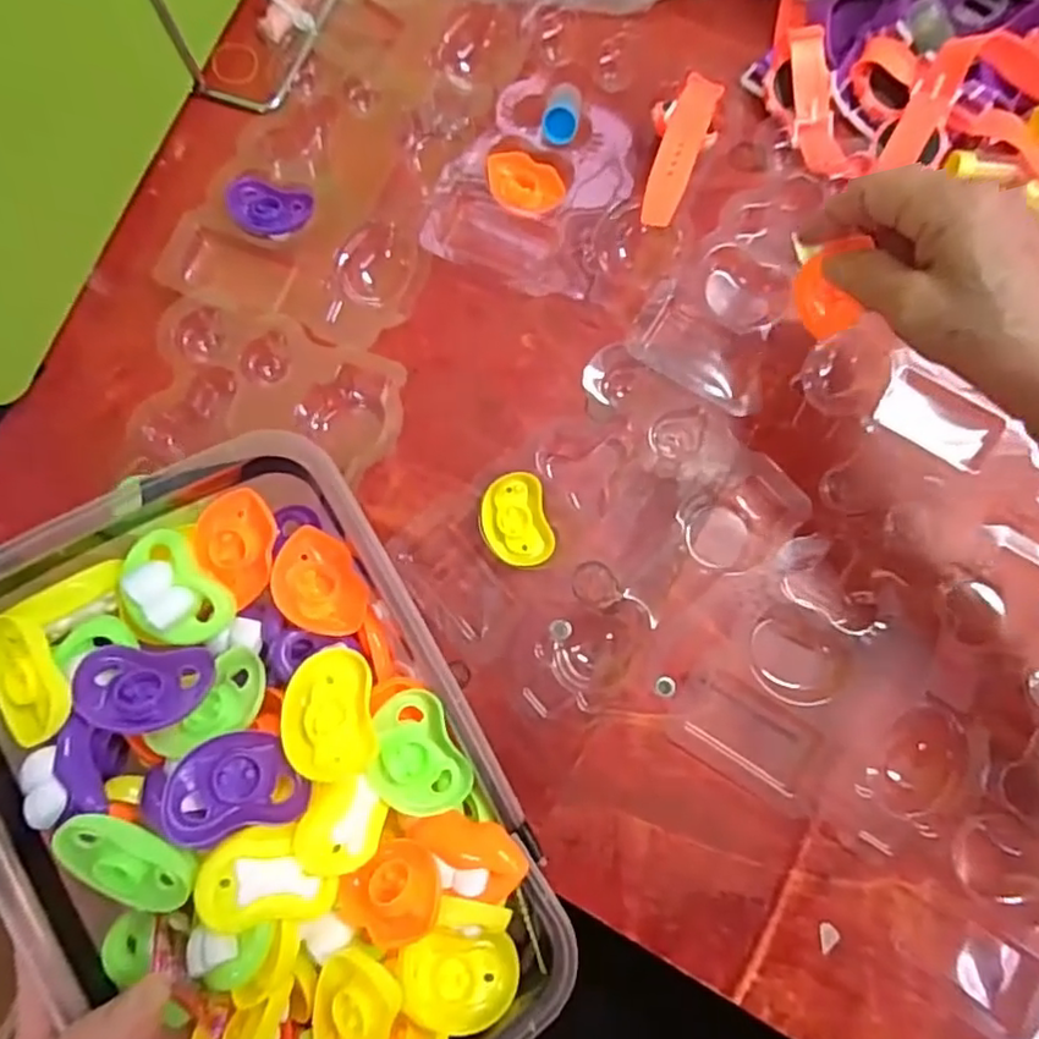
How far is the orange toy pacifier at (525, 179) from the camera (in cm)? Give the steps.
Edges: (487, 185), (565, 185)
Real span ≈ 4.3 cm
Span in the image = 565 − 487 = 78 px
Focal length ≈ 720 px
Distance from the camera = focal length × real span / span in the image = 720 × 4.3 / 78 = 39.7 cm
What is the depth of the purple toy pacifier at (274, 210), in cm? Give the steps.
Edges: (224, 196), (309, 220)
Real span ≈ 4.9 cm
Span in the image = √((309 − 224)² + (220 − 196)²) = 88 px
Distance from the camera = focal length × real span / span in the image = 720 × 4.9 / 88 = 40.1 cm
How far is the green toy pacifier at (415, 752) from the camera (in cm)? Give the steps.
Edges: (422, 688), (422, 816)
Real span ≈ 4.7 cm
Span in the image = 816 − 688 = 128 px
Distance from the camera = focal length × real span / span in the image = 720 × 4.7 / 128 = 26.4 cm
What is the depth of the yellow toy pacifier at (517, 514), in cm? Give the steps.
Edges: (517, 471), (517, 568)
Real span ≈ 4.9 cm
Span in the image = 568 − 471 = 97 px
Distance from the camera = focal length × real span / span in the image = 720 × 4.9 / 97 = 36.4 cm
